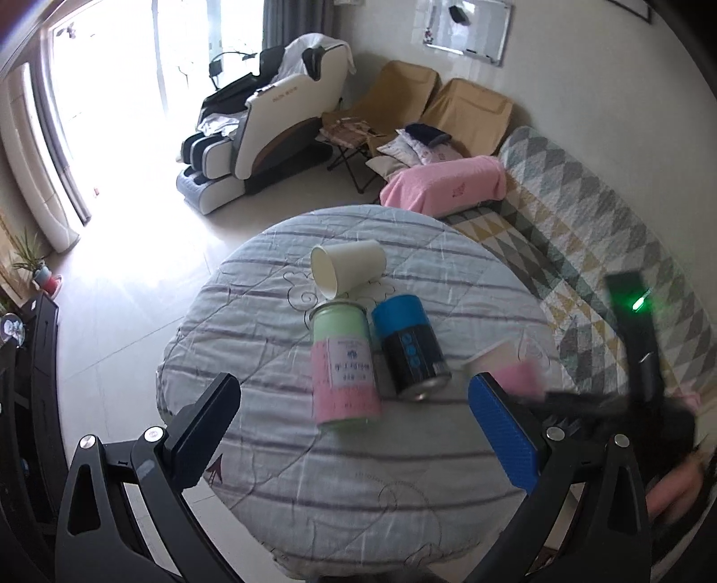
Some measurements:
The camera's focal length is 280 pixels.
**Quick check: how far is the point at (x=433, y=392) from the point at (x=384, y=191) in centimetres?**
89.4

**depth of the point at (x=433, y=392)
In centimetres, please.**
29.9

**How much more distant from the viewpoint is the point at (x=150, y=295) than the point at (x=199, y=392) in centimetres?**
91.4

